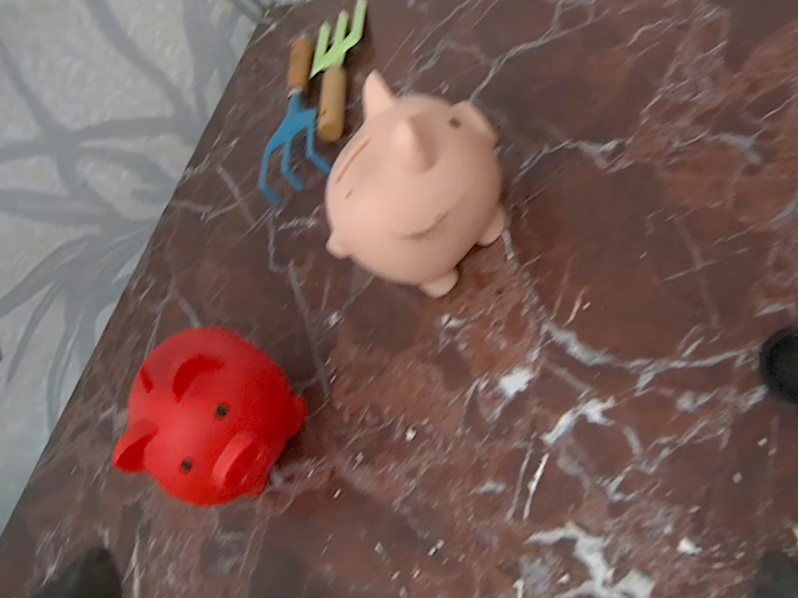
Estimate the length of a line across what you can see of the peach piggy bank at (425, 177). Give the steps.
Actual span ≈ 10.9 cm
Endpoints: (387, 278), (453, 105)
Span in pixels = √((453 - 387)² + (278 - 105)²) = 185 px
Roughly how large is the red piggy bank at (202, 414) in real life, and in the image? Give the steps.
Actual span ≈ 10.6 cm
Endpoints: (135, 380), (279, 453)
Span in pixels = √((279 - 135)² + (453 - 380)²) = 161 px
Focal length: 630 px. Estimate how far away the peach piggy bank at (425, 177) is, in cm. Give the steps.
Depth = focal length · actual span / span in pixels = 630 · 10.9 / 185 = 37.1 cm
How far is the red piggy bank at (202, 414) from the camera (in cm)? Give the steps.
Depth = focal length · actual span / span in pixels = 630 · 10.6 / 161 = 41.5 cm
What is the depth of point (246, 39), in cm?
89.3
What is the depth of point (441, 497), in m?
0.366
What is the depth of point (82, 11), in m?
0.744
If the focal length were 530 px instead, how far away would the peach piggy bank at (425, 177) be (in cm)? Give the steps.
Depth = focal length · actual span / span in pixels = 530 · 10.9 / 185 = 31.2 cm
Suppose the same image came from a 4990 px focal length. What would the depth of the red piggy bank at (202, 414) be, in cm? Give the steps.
Depth = focal length · actual span / span in pixels = 4990 · 10.6 / 161 = 328.5 cm
